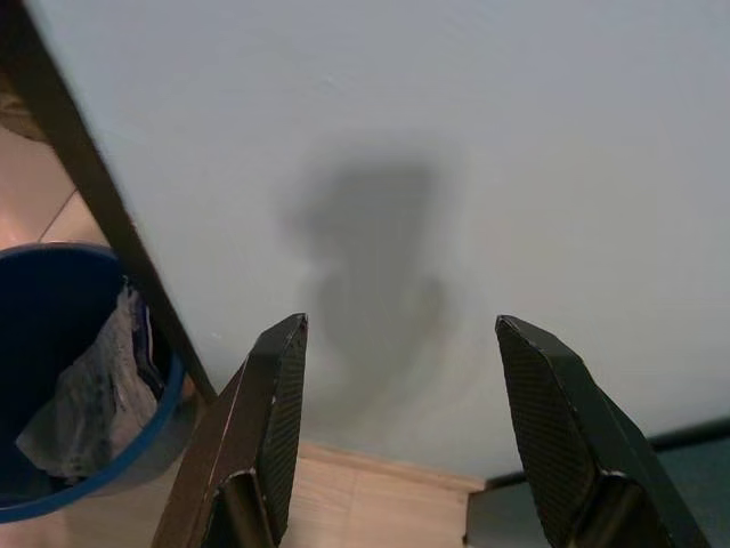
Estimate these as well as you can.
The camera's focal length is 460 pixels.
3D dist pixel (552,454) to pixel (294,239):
0.178 m
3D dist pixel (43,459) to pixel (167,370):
0.332 m
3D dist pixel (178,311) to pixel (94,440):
0.462 m
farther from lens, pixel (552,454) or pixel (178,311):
pixel (178,311)
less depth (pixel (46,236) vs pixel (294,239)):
pixel (294,239)
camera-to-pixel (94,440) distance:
0.674 m
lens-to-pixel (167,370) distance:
0.528 m
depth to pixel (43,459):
0.682 m
